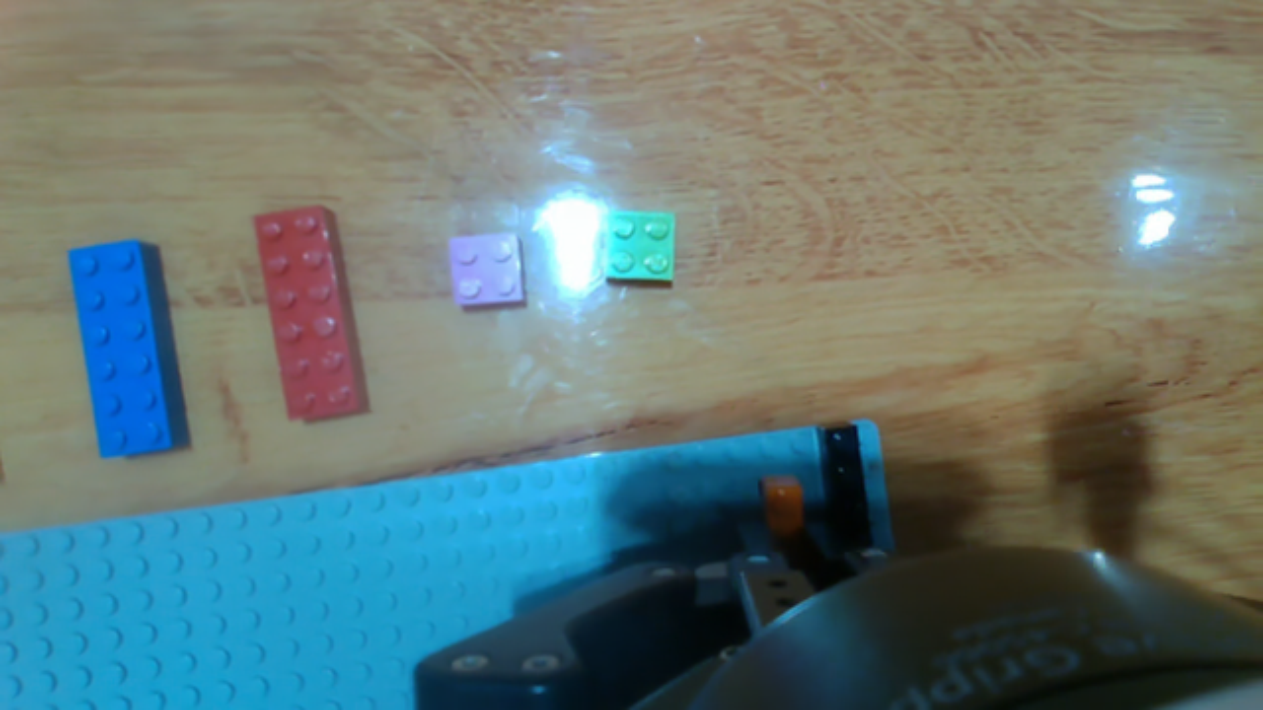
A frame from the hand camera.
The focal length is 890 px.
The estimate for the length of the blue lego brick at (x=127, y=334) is 2 inches.
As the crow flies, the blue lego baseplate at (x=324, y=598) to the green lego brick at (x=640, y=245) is 4 inches.
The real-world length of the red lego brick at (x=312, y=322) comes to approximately 2 inches.
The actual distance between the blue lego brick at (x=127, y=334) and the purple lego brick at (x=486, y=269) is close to 3 inches.
